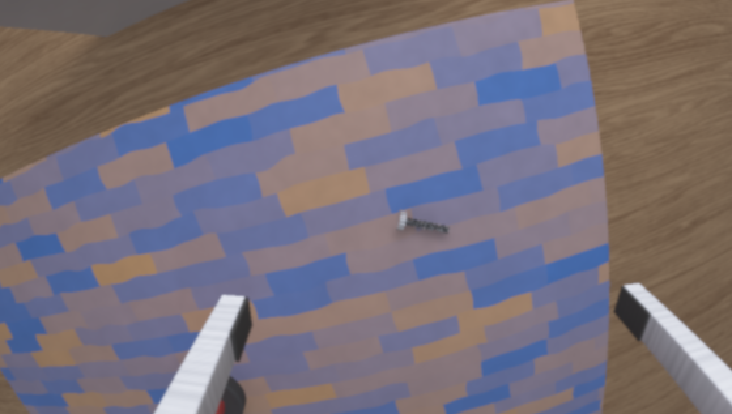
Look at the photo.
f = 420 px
Tell me the distance from the viewpoint to the bolt at (418, 223). I need it in m. Roughly is fine. Leave out the unit. 0.39
how about pixel (671, 157), is it farther than 0.75 m from the camera yep
dist the bolt at (418, 223) to pixel (560, 391)? I need it in m. Roughly is fine. Leave out the unit. 0.33
